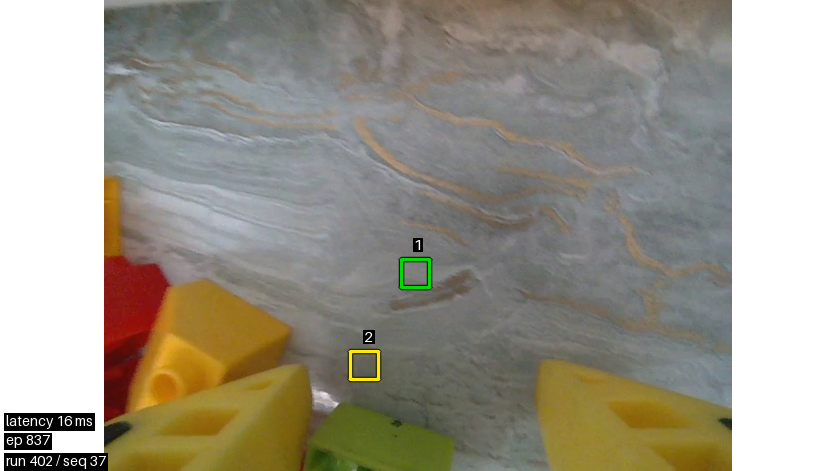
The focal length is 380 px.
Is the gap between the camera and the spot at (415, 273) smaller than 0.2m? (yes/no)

Yes.

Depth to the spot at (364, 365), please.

0.105m.

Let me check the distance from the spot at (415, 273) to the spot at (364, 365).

0.030m.

